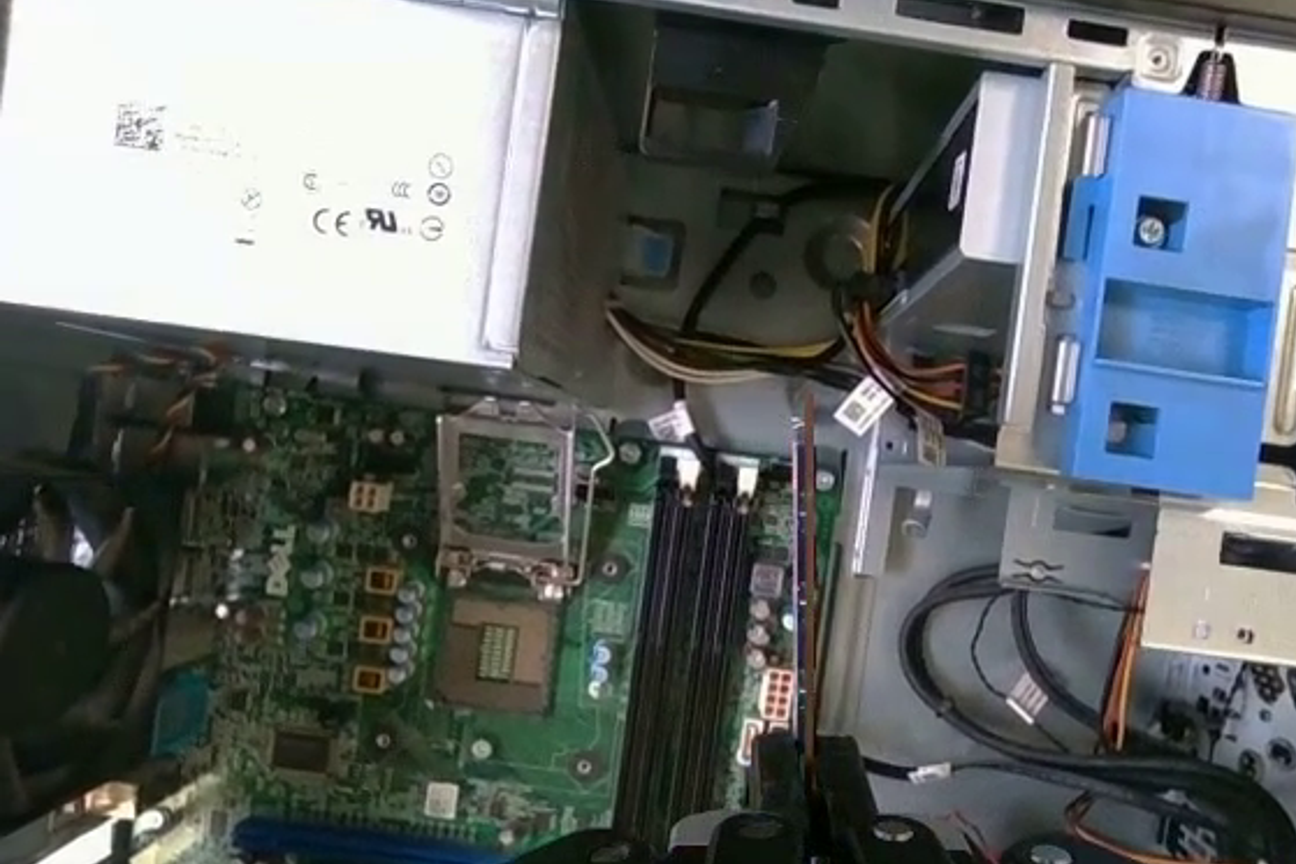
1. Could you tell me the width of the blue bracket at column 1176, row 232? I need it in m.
0.04m
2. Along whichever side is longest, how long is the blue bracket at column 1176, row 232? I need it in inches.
3in
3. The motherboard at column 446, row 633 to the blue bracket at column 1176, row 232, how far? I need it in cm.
27cm
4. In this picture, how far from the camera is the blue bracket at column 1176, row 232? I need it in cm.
19cm
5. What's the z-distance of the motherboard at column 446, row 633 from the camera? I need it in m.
0.34m
